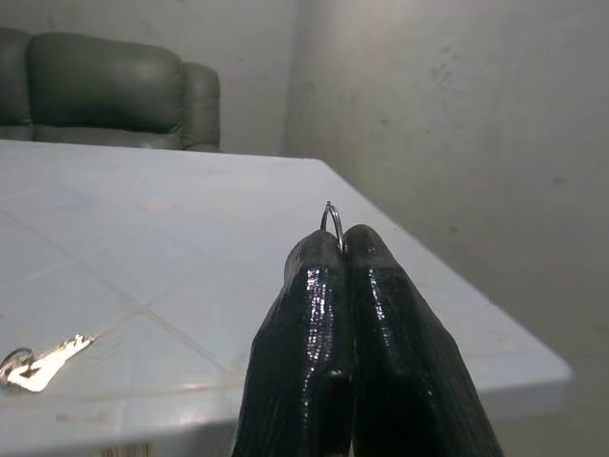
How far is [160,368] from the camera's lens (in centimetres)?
28.6

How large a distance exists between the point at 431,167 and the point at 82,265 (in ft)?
2.49

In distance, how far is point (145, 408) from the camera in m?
0.25

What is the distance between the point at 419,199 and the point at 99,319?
786 mm

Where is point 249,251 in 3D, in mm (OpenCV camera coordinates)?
(-67, 28, 480)

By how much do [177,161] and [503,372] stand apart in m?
0.77

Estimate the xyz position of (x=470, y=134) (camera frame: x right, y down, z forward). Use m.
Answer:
(0.349, -0.198, 0.823)

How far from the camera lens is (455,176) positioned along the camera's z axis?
2.805ft

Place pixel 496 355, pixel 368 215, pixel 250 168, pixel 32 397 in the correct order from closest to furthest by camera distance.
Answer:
1. pixel 32 397
2. pixel 496 355
3. pixel 368 215
4. pixel 250 168

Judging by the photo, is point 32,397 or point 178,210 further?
point 178,210

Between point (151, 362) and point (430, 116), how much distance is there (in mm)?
832

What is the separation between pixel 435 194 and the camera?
0.91 m

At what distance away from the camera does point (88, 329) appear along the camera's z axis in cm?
31.3

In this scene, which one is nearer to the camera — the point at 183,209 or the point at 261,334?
the point at 261,334

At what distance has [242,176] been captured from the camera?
2.740 ft

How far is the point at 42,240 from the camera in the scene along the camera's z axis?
0.44 m

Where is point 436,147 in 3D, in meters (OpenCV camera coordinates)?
(0.303, -0.186, 0.902)

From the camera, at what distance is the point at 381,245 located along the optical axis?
8.8cm

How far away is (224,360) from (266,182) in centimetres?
55.0

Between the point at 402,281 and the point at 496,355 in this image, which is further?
the point at 496,355

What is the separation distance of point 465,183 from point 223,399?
0.72 metres

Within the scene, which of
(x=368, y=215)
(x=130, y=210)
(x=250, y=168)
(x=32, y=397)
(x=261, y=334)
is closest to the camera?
(x=261, y=334)

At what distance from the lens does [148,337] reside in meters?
0.31
